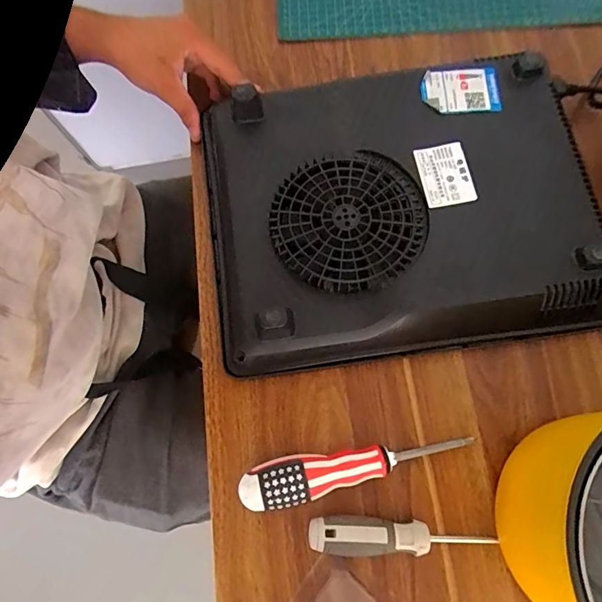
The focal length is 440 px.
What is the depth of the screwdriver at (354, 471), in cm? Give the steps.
Opposite edges: (237, 495), (472, 437)
Physical span across the view ≈ 18.6 cm
Span in the image = √((472 − 237)² + (495 − 437)²) = 242 px
Depth = focal length × physical span / span in the image = 440 × 18.6 / 242 = 33.8 cm
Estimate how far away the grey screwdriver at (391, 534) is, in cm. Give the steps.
Opposite edges: (308, 538), (497, 539)
Physical span across the view ≈ 13.9 cm
Span in the image = √((497 − 308)² + (539 − 538)²) = 189 px
Depth = focal length × physical span / span in the image = 440 × 13.9 / 189 = 32.4 cm
